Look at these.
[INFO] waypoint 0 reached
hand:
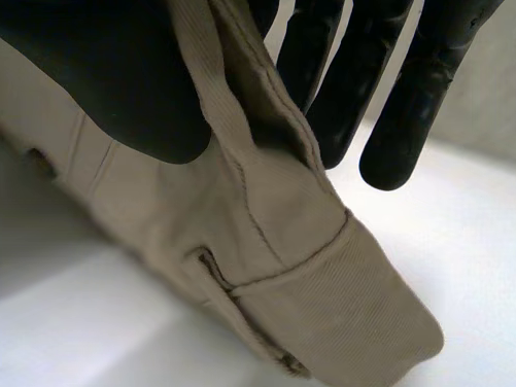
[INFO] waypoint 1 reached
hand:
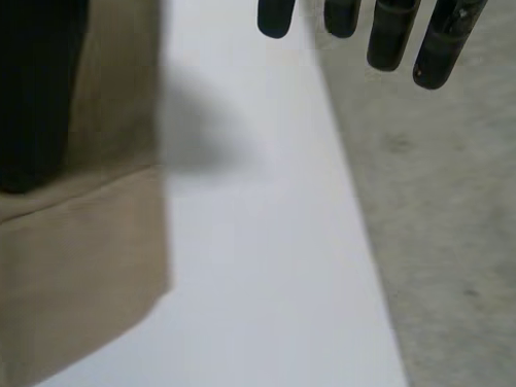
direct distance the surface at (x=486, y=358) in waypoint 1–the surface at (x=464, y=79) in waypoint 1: 13.4 in.
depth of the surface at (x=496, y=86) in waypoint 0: 20.1 in.
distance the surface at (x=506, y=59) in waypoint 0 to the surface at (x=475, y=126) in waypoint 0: 3.6 in.
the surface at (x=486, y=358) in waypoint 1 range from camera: 19.6 in.
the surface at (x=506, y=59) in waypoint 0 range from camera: 19.6 in.
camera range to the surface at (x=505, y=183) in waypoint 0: 18.6 in.
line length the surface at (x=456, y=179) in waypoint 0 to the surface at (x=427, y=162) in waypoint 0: 1.9 in.
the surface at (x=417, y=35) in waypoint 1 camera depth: 19.5 in.
